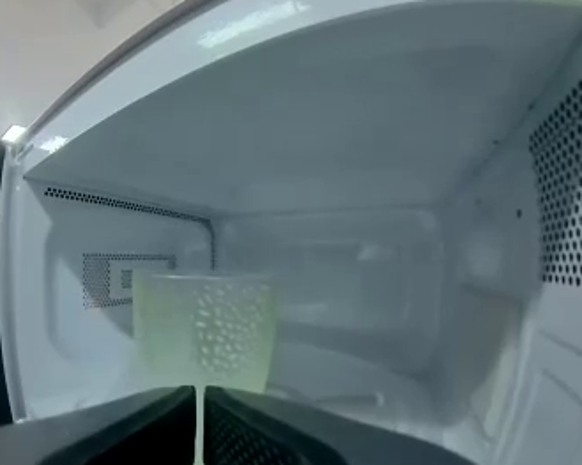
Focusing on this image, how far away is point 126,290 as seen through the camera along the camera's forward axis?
0.800ft

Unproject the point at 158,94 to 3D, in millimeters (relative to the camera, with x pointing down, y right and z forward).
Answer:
(-53, -46, 85)

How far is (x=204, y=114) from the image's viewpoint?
10.6 cm

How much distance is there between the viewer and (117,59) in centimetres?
9.1

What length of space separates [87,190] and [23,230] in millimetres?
68

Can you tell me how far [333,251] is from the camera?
340 millimetres

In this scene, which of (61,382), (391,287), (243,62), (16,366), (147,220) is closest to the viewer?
(243,62)

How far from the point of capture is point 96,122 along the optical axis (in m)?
0.094

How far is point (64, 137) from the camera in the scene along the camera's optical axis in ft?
0.344

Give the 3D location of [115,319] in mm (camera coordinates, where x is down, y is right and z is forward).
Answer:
(88, -173, 219)

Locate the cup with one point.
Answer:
[204,331]

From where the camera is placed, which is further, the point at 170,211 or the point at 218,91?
the point at 170,211

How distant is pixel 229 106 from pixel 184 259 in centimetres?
27.5

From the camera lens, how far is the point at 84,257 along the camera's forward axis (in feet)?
0.616

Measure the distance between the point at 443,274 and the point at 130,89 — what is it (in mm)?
324

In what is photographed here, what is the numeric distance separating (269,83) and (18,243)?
0.624ft

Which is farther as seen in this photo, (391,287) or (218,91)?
(391,287)

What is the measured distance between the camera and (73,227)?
6.76 inches
